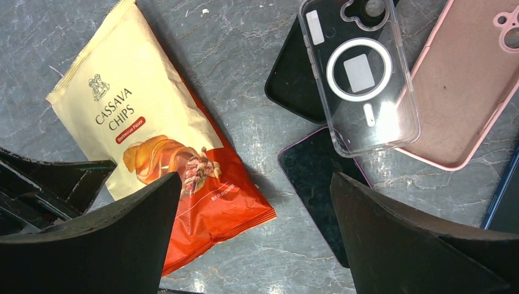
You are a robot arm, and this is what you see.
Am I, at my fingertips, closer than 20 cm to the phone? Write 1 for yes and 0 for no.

1

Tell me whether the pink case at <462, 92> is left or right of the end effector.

right

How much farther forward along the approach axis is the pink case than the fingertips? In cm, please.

9.8 cm

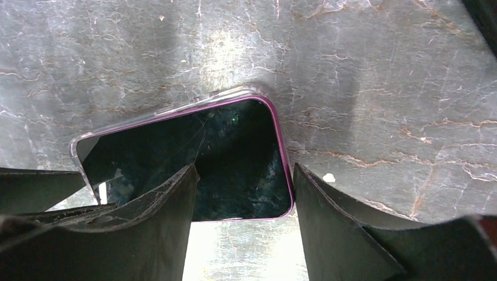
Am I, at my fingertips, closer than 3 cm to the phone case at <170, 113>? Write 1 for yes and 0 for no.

0

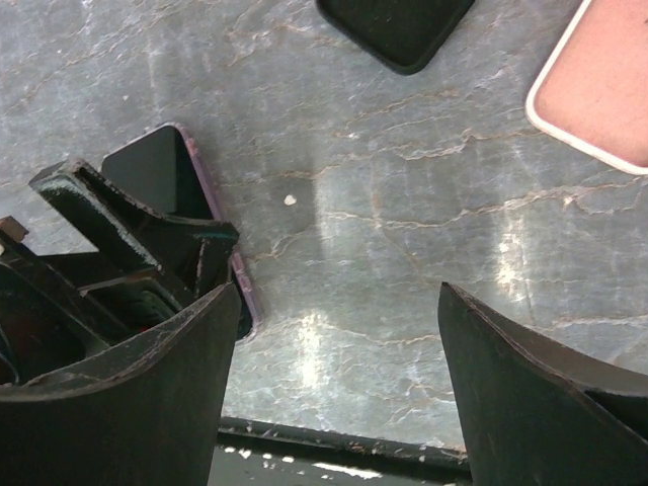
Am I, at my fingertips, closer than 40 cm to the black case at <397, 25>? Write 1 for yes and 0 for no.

1

